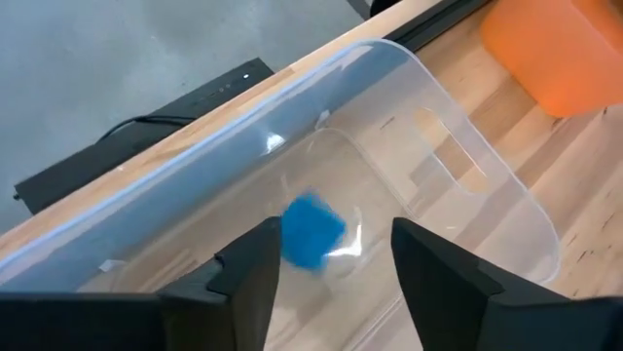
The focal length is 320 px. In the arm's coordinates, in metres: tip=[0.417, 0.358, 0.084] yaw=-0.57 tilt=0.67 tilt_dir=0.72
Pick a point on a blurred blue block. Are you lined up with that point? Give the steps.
Blurred blue block: pixel (311, 229)
Spot straight below the gripper: (314, 245)
Error right in the image: about -0.001 m
Error up in the image: about 0.008 m
Image right, in the arm's axes = (cos(yaw), sin(yaw)) = (cos(-0.57), sin(-0.57)) = (0.842, -0.540)
Image up, in the arm's axes = (-sin(yaw), cos(yaw)) = (0.540, 0.842)
Move = error right * image right + error up * image up = -0.001 * (0.842, -0.540) + 0.008 * (0.540, 0.842) = (0.003, 0.007) m
Goal = tip + move = (0.417, 0.358) + (0.003, 0.007) = (0.420, 0.365) m
Length of the move = sqrt(0.003^2 + 0.007^2) = 0.008 m
Lined up (within 0.02 m)? 0.008 < 0.02, so yes
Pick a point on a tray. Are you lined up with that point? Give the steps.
Tray: pixel (458, 195)
Spot straight below the gripper: (314, 245)
Error right in the image: about 0.116 m
Error up in the image: about 0.041 m
Image right, in the arm's axes = (cos(yaw), sin(yaw)) = (cos(-0.57), sin(-0.57)) = (0.842, -0.540)
Image up, in the arm's axes = (-sin(yaw), cos(yaw)) = (0.540, 0.842)
Move = error right * image right + error up * image up = 0.116 * (0.842, -0.540) + 0.041 * (0.540, 0.842) = (0.120, -0.028) m
Goal = tip + move = (0.417, 0.358) + (0.120, -0.028) = (0.537, 0.330) m
Length of the move = sqrt(0.120^2 + (-0.028)^2) = 0.123 m
Lined up (within 0.02 m)? 0.123 >= 0.02, so no
